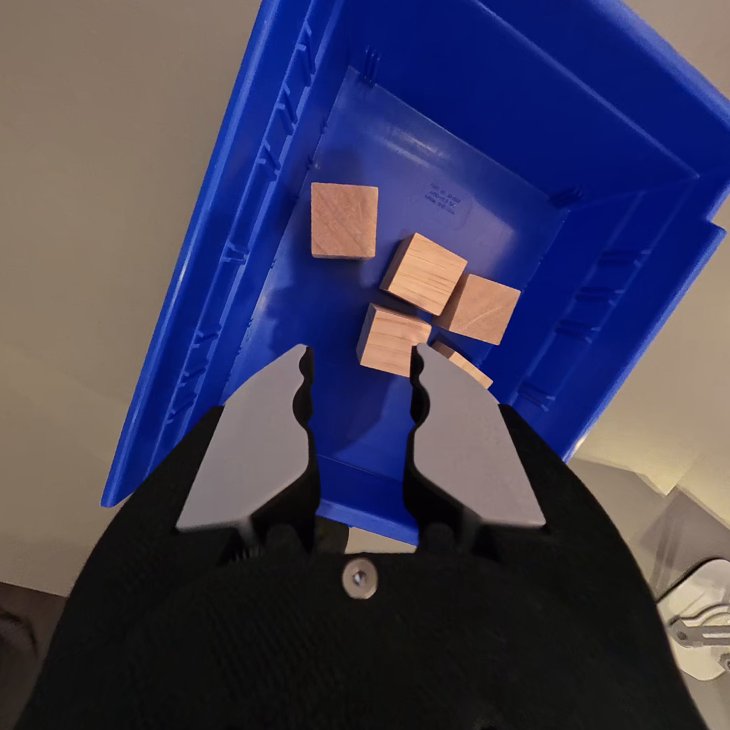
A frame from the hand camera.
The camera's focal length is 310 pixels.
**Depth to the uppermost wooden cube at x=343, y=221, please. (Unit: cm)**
I'd say 18.0 cm.

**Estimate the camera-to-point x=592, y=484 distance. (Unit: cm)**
Maybe 31.0 cm.

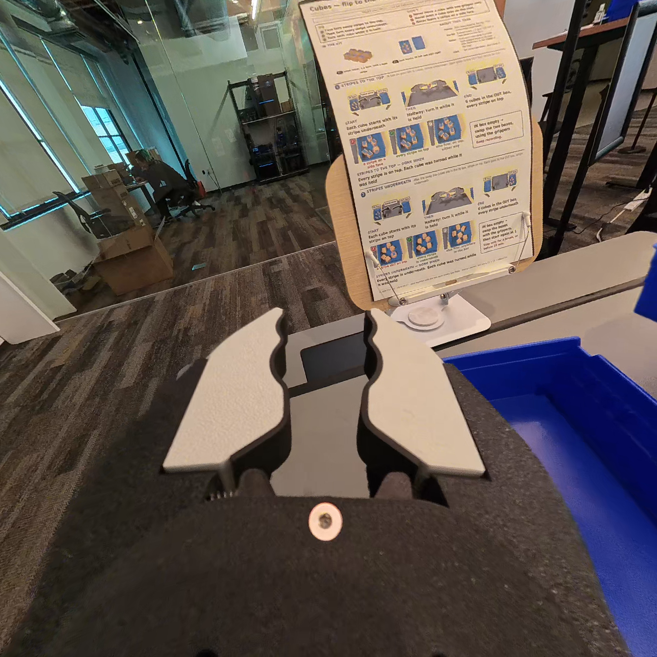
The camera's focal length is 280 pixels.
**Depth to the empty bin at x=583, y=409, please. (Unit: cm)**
I'd say 36.7 cm.

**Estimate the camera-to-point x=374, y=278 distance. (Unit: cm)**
Maybe 43.2 cm.

